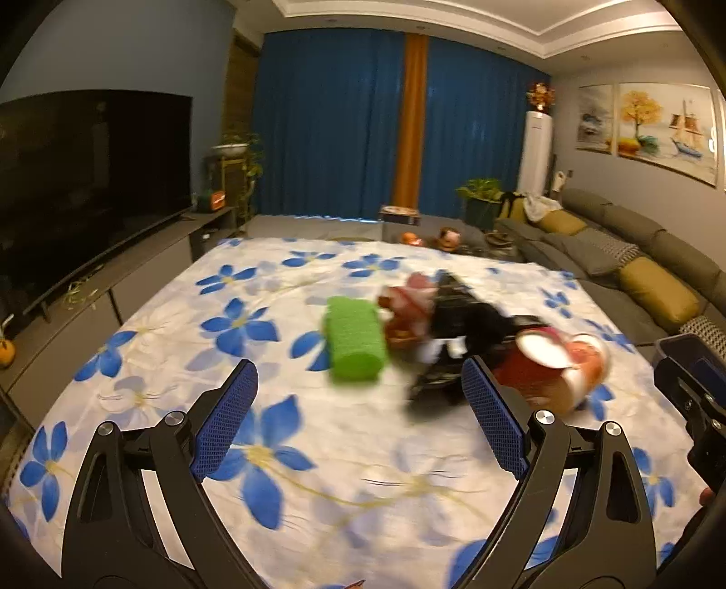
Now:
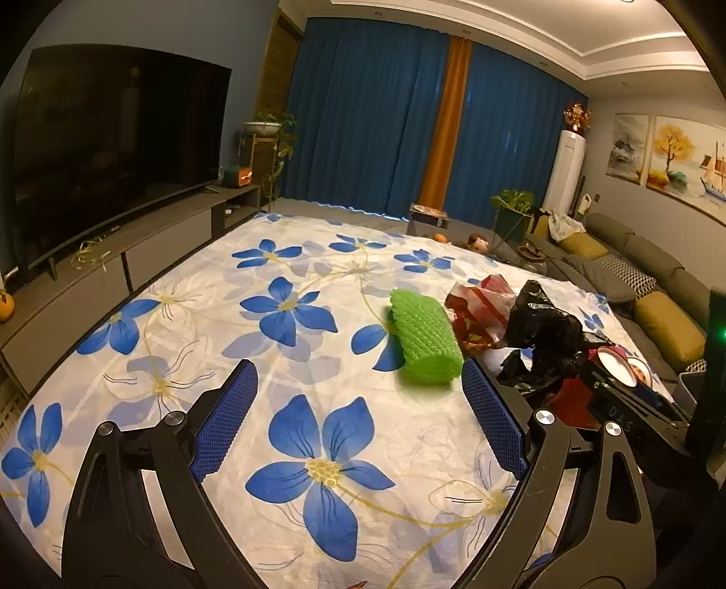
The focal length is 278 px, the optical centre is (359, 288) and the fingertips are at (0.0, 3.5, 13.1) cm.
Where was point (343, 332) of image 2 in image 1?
[284, 340]
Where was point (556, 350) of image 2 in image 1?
[484, 337]
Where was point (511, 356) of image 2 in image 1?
[440, 347]
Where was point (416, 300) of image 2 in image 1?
[348, 305]
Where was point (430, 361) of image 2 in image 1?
[351, 358]
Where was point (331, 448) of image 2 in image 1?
[266, 436]
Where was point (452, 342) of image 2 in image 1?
[373, 340]
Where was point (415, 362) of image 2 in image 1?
[338, 361]
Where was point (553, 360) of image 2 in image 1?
[482, 347]
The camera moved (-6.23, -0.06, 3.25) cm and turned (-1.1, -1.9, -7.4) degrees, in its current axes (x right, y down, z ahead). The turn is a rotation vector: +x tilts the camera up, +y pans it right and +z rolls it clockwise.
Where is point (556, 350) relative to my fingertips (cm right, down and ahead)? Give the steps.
Same point in image 1: (484, 337)
Lens distortion: too large to triangulate
Depth ≈ 19.6 cm
Right of the camera ≈ 17.4 cm
Down from the camera ≈ 5.5 cm
From the fingertips = (right, down, depth) − fingertips = (17.4, 5.5, 19.6) − (0.0, 3.5, 13.1) = (17.4, 2.0, 6.5) cm
Between the fingers? no
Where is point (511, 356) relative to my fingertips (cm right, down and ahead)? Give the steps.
Same point in image 1: (440, 347)
Lens distortion: too large to triangulate
Depth ≈ 22.8 cm
Right of the camera ≈ 14.3 cm
Down from the camera ≈ 6.4 cm
From the fingertips = (right, down, depth) − fingertips = (14.3, 6.4, 22.8) − (0.0, 3.5, 13.1) = (14.3, 2.9, 9.7) cm
Between the fingers? no
